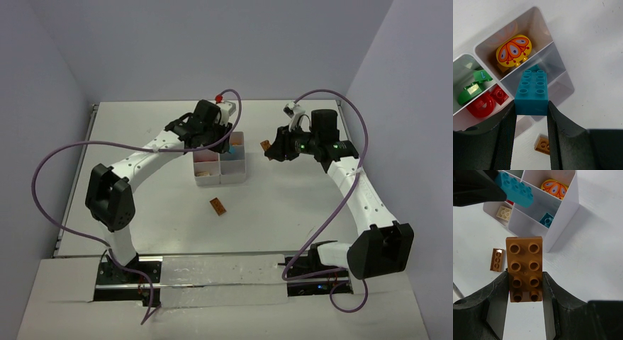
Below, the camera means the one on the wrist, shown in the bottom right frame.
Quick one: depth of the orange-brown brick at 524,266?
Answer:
0.132 m
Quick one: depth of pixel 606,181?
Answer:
0.342 m
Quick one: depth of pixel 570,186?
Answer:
0.243 m
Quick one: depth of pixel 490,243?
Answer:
0.436 m
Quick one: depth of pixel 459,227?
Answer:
0.488 m
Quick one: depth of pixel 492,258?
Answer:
0.413 m
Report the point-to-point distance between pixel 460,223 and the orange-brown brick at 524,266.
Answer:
0.451 m
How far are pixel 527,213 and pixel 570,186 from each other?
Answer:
0.141 m
